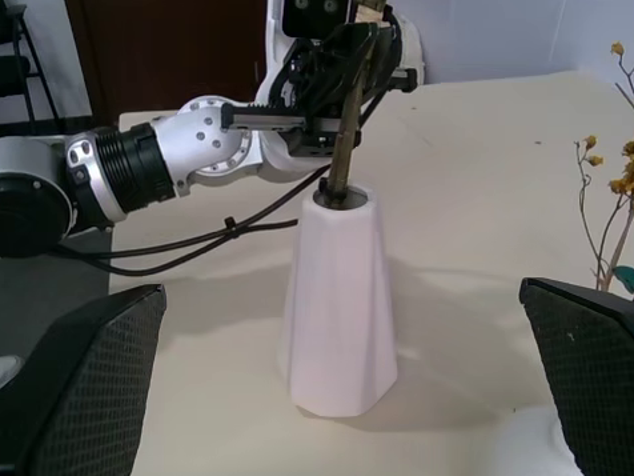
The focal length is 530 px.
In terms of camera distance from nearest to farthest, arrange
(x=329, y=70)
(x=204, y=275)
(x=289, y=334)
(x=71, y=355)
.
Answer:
(x=71, y=355), (x=329, y=70), (x=289, y=334), (x=204, y=275)

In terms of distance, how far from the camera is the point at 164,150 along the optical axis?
0.354 meters

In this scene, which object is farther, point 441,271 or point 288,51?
point 441,271

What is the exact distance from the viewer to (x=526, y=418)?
0.821 feet

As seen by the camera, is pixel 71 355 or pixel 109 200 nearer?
pixel 71 355

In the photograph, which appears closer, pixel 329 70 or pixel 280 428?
pixel 329 70

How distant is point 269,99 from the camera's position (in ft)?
1.037

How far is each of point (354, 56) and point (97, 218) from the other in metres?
0.220

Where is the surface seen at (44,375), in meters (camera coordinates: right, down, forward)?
(-0.033, 0.017, 0.063)

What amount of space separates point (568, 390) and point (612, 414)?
1.3cm

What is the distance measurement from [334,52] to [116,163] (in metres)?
0.176

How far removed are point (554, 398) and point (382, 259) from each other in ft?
0.672

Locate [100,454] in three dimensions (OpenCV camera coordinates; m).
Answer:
(-0.029, 0.029, 0.068)

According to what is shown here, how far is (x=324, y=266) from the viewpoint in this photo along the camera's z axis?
29.6 centimetres

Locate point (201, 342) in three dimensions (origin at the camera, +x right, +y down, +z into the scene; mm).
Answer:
(-90, 81, 403)

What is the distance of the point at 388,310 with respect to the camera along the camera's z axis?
1.038 ft

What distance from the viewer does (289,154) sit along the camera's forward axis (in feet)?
1.085

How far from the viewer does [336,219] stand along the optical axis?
0.914 feet

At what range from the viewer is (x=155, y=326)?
0.308 ft

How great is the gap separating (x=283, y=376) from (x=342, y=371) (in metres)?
0.069

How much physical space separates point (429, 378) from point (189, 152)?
23.6cm

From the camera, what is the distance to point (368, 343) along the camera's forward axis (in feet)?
1.036

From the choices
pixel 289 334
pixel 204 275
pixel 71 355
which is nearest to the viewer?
pixel 71 355
